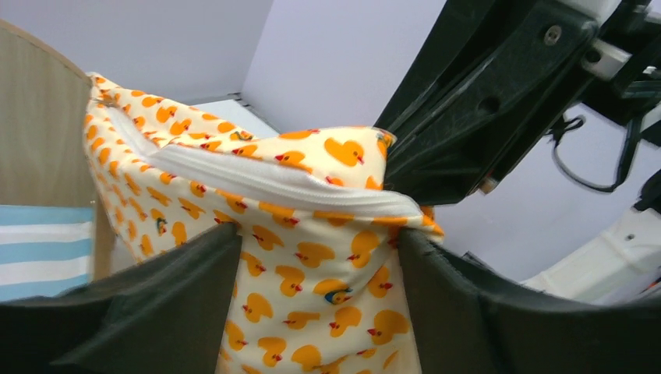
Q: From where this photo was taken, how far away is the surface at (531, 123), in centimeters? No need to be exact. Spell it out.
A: Seventeen centimetres.
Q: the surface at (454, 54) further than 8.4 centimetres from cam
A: Yes.
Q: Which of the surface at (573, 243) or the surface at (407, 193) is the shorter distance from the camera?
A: The surface at (407, 193).
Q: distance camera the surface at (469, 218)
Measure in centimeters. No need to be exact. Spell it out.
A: Seventy-nine centimetres.
